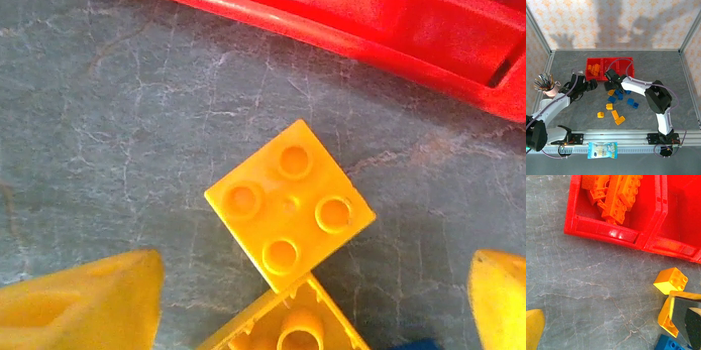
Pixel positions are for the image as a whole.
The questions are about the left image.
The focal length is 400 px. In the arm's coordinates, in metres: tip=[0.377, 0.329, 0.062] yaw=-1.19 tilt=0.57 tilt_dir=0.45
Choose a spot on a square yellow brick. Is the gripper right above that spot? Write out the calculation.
Square yellow brick: at (291, 205)
Going straight down, the gripper lands at: (316, 266)
Gap right in the picture ≈ -0.007 m
Gap up in the picture ≈ 0.015 m
Picture right, in the arm's axes = (cos(yaw), sin(yaw)) = (cos(-1.19), sin(-1.19)) = (0.372, -0.928)
Picture up, in the arm's axes = (-sin(yaw), cos(yaw)) = (0.928, 0.372)
Move = gap right × picture right + gap up × picture up = -0.007 × (0.372, -0.928) + 0.015 × (0.928, 0.372) = (0.011, 0.012) m
Target = tip + move = (0.377, 0.329) + (0.011, 0.012) = (0.388, 0.341) m
Distance to move = √(0.011² + 0.012²) = 0.016 m
Lined up (within 0.02 m)? 0.016 < 0.02, so yes
